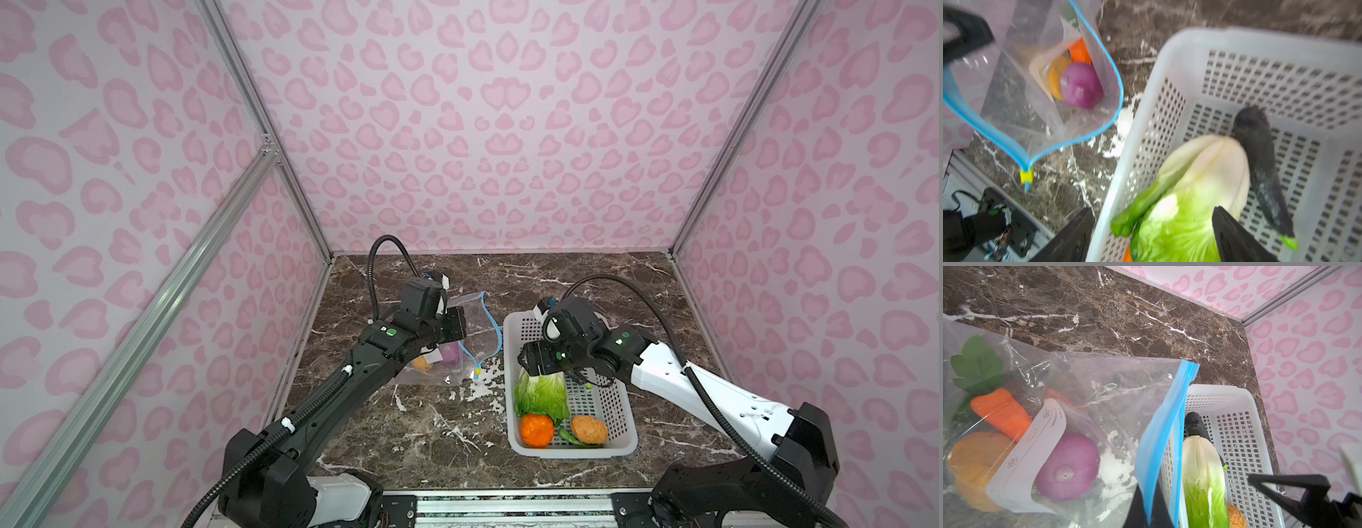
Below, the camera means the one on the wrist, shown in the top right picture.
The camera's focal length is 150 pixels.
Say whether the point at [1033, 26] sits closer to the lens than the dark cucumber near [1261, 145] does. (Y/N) N.
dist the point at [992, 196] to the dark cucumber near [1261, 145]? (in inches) 23.4 in.
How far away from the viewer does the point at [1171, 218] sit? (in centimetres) 15.3 cm.
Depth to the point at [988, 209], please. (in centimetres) 37.1 cm.
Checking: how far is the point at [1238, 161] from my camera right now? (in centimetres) 15.7 cm.
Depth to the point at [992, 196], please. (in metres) 0.377 m.
